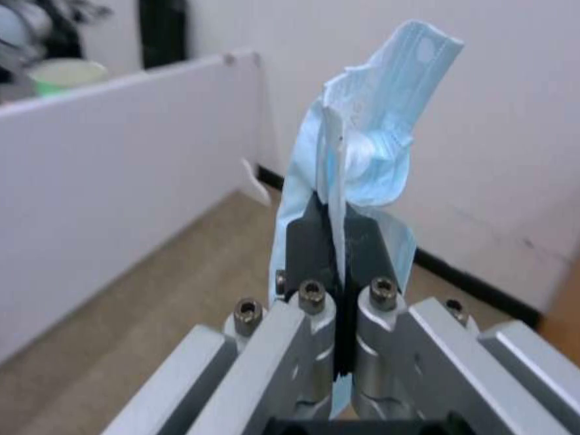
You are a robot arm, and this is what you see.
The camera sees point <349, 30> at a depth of 39.3 inches.
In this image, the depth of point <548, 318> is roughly 34.7 inches.
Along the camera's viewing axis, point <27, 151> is 25.4 inches out.
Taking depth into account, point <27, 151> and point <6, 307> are 10.3 inches apart.
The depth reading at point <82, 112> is 28.1 inches.
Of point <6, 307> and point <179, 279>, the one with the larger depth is point <179, 279>.
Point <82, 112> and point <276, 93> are 26.3 inches apart.
